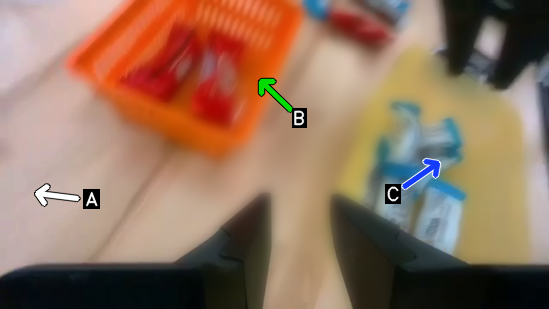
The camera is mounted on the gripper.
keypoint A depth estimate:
0.173 meters.
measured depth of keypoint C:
0.265 meters.
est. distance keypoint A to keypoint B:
0.177 meters.
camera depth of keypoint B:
0.241 meters.
